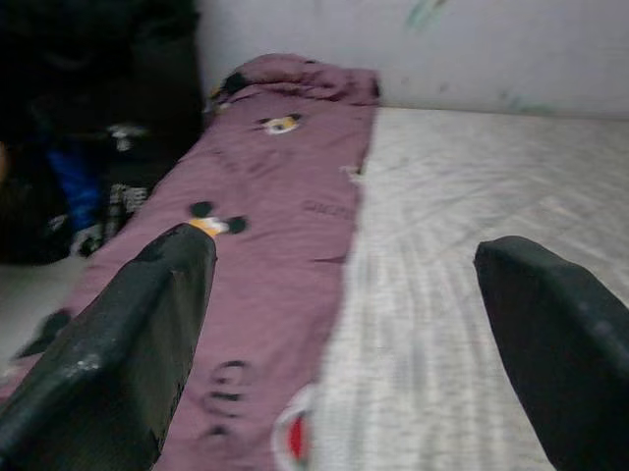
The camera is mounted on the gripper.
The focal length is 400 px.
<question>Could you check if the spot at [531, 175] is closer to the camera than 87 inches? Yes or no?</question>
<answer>yes</answer>
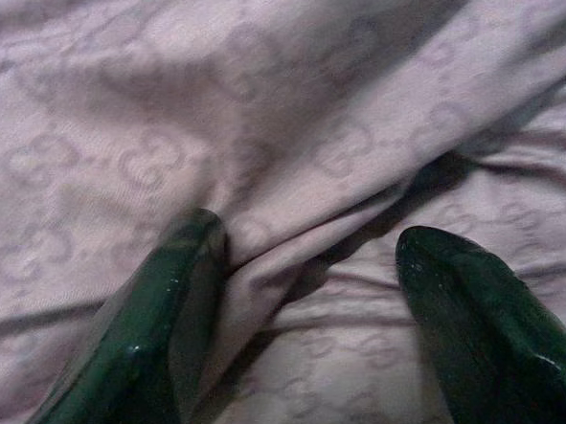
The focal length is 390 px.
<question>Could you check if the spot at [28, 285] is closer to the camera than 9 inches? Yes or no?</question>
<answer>yes</answer>
